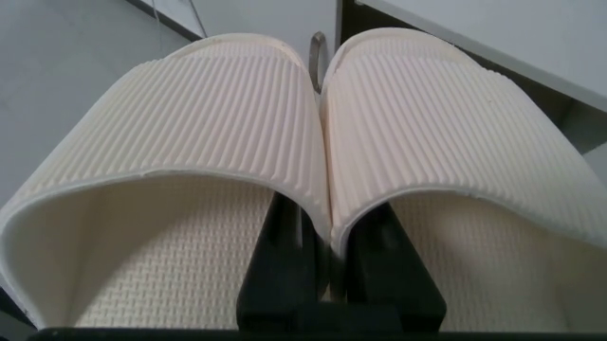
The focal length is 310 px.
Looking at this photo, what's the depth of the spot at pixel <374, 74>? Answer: about 5.2in
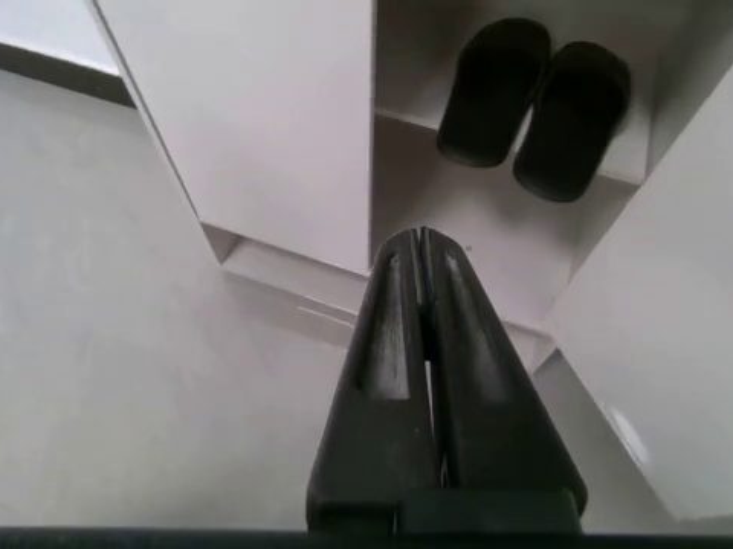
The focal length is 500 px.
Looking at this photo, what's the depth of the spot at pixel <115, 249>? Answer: about 38.1in
